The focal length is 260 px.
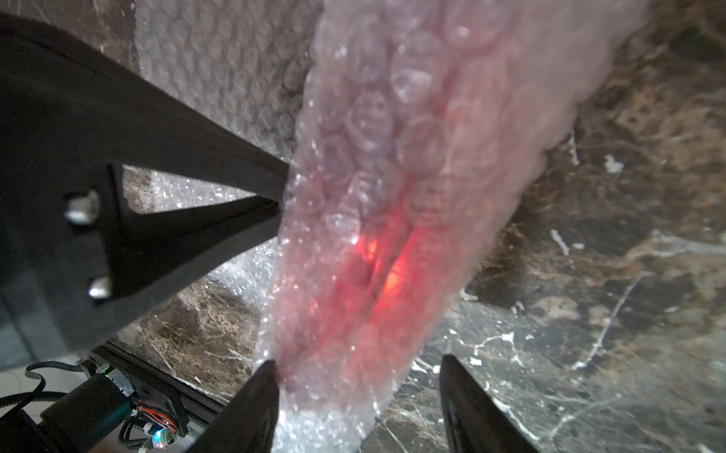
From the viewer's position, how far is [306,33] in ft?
0.33

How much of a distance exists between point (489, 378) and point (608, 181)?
95 millimetres

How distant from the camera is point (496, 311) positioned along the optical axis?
0.371 feet

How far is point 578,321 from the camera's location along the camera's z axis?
10.2cm

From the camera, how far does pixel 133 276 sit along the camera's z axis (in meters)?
0.07

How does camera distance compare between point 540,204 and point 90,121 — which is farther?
point 540,204

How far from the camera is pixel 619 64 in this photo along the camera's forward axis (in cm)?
7.3

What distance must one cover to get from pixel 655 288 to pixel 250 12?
0.18 metres

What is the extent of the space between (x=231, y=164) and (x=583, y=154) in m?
0.11

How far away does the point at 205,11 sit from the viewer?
0.374 feet

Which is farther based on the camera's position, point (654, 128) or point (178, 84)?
point (178, 84)

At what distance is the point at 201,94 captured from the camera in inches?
5.15

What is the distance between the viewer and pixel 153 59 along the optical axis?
5.31 inches

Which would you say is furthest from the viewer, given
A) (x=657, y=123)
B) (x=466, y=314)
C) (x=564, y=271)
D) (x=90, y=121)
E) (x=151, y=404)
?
(x=151, y=404)

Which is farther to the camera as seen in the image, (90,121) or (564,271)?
(564,271)

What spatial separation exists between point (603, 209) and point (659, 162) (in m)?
0.02

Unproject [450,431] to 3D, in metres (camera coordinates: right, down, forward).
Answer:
(0.029, 0.065, 0.088)

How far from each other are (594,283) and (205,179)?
0.13m

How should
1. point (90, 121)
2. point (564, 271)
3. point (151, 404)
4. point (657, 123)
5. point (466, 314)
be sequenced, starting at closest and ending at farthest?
point (90, 121), point (657, 123), point (564, 271), point (466, 314), point (151, 404)

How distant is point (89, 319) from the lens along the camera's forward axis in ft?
0.21

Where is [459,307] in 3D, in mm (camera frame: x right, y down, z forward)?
(44, 34, 119)

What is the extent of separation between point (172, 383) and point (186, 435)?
3.12 inches

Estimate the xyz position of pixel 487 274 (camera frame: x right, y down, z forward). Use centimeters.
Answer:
(5.2, 1.9, 10.9)
